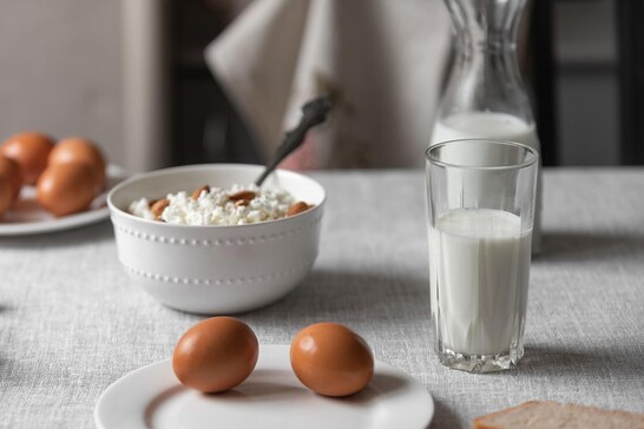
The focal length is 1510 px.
how long is the glass of milk located at (480, 250)
Use cm. Leave out the unit.
Answer:
15.5
I'm curious how wide the brown egg located at (332, 360) is. Use cm. Leave out the unit.
Answer:
4.6
Let me know whether the glass of milk located at (480, 250) exceeds 10 cm in width.
Answer:
No
In the real world, how wide is the white bowl (cm)? Leave out the unit.
Answer:
14.7
